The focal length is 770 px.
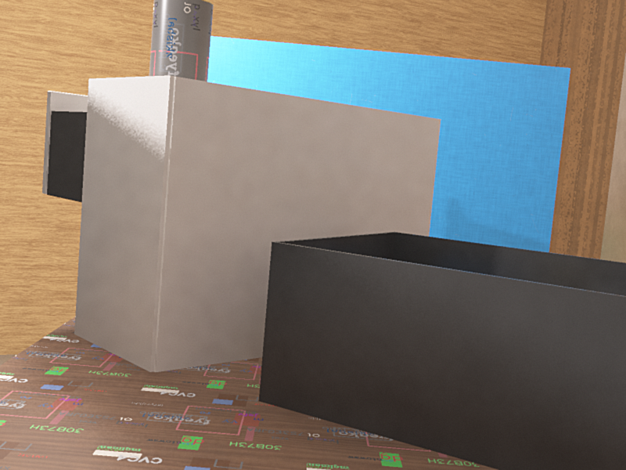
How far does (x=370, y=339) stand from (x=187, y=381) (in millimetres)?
237

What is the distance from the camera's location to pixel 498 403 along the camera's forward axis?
67.7cm

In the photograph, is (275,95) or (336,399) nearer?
(336,399)

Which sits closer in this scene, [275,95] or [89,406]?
[89,406]

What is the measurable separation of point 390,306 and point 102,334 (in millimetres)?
417

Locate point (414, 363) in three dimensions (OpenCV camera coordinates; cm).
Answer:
(9.5, 12.0, 71.7)

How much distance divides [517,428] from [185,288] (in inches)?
16.21

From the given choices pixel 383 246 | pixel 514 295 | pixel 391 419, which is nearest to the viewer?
pixel 514 295

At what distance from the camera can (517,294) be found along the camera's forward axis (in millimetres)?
665

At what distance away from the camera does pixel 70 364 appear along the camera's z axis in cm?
88.4

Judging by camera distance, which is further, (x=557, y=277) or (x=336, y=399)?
(x=557, y=277)

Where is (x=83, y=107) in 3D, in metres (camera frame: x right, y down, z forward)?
(-0.344, -0.190, 1.148)

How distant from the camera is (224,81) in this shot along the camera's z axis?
1708mm

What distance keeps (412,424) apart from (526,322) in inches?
5.86

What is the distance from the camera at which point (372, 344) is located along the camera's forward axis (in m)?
0.739

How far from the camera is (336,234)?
1.051 m

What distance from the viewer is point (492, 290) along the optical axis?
0.676 m

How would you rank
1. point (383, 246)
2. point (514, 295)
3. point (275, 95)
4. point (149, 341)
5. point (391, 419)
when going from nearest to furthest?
point (514, 295), point (391, 419), point (149, 341), point (275, 95), point (383, 246)

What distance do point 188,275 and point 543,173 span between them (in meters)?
1.079

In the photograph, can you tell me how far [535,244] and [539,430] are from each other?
113.6 centimetres

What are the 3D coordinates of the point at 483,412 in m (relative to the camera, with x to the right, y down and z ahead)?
(0.152, 0.158, 0.685)

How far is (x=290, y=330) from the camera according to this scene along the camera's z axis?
78.7 cm

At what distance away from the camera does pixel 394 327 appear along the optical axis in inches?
28.59
